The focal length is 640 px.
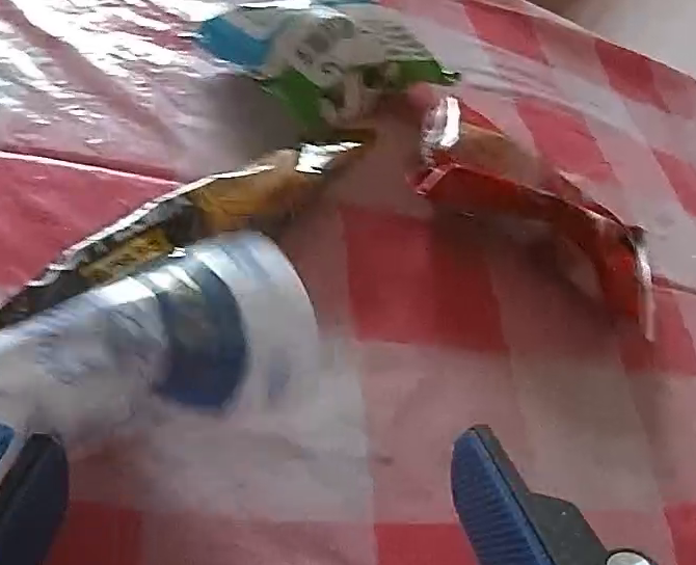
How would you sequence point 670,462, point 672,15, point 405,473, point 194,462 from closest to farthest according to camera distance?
point 194,462 < point 405,473 < point 670,462 < point 672,15

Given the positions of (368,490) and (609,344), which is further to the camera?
(609,344)

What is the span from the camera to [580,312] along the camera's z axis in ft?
0.78

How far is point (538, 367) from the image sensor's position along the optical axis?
210 millimetres

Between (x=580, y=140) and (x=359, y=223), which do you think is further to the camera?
(x=580, y=140)

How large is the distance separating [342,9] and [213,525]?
0.627ft

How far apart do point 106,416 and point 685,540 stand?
0.20 meters

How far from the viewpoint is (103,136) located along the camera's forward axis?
7.70 inches

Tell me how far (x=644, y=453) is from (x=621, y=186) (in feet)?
0.54

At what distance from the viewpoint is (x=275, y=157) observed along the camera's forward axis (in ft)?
0.65

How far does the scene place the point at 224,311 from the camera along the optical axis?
0.418ft

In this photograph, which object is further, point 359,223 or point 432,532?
point 359,223

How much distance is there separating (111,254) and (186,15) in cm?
15.8

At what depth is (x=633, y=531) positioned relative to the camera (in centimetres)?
18.4

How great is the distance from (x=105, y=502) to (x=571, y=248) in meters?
0.18

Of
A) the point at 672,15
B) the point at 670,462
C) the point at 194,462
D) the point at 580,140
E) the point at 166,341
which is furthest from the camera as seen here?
the point at 672,15

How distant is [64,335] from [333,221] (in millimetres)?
117

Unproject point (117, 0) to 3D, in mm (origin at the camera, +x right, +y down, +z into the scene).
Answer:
(-98, -125, 248)

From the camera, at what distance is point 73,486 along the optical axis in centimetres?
12.8

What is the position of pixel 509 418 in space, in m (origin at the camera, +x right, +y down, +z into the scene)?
(0.051, 0.042, 0.192)

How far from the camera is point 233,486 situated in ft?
0.47

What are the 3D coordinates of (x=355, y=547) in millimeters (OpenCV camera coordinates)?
(3, 65, 147)

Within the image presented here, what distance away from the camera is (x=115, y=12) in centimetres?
24.2
